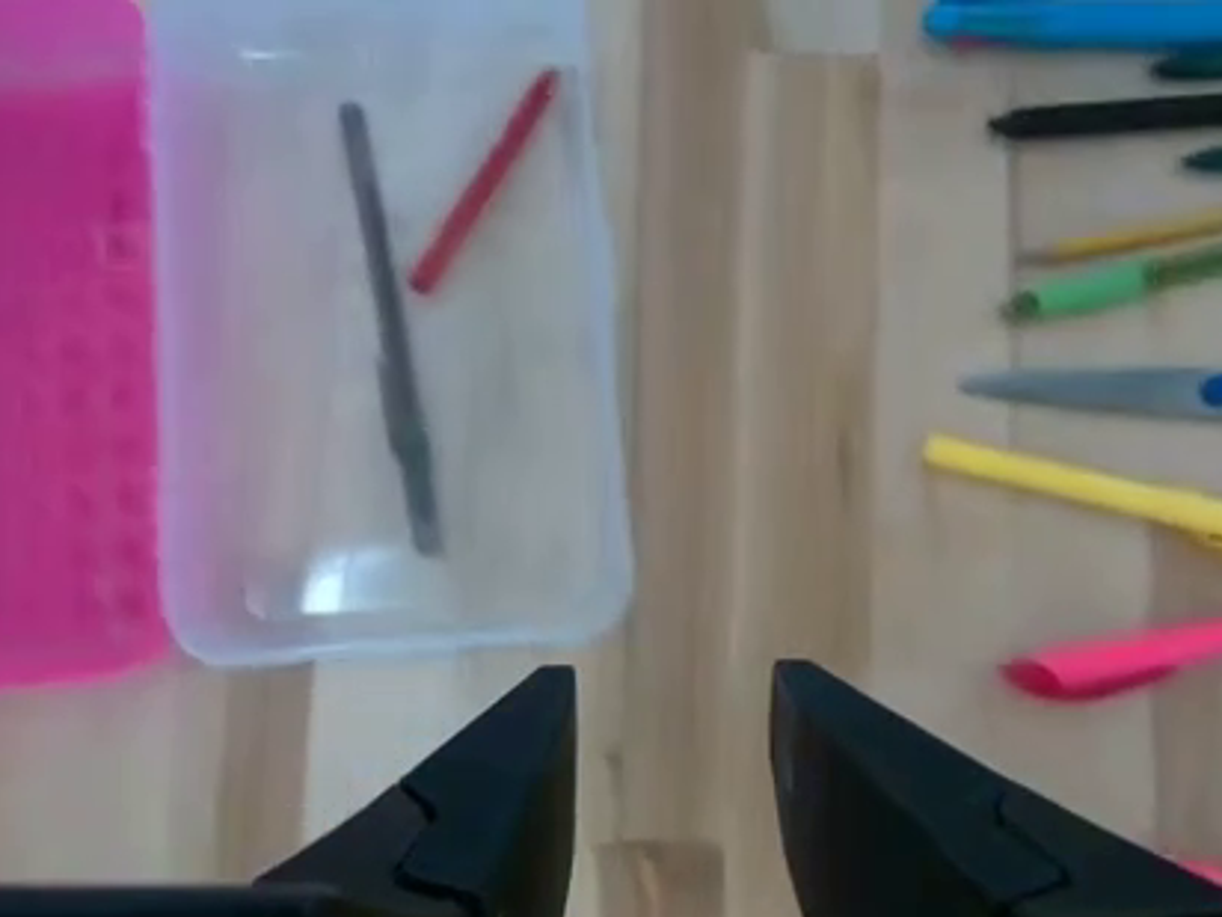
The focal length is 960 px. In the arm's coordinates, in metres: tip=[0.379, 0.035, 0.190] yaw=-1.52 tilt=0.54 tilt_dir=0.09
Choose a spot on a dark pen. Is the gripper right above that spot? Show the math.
Dark pen: at (390, 327)
Where the gripper would land: (640, 724)
Error right in the picture ≈ -0.081 m
Error up in the picture ≈ 0.127 m
Picture right, in the arm's axes = (cos(yaw), sin(yaw)) = (cos(-1.52), sin(-1.52)) = (0.051, -0.999)
Picture up, in the arm's axes = (-sin(yaw), cos(yaw)) = (0.999, 0.051)
Move = error right × picture right + error up × picture up = -0.081 × (0.051, -0.999) + 0.127 × (0.999, 0.051) = (0.123, 0.087) m
New position = tip + move = (0.379, 0.035) + (0.123, 0.087) = (0.502, 0.122) m
Distance to move = √(0.123² + 0.087²) = 0.151 m
Lined up (within 0.02 m)? 0.151 ≥ 0.02, so no
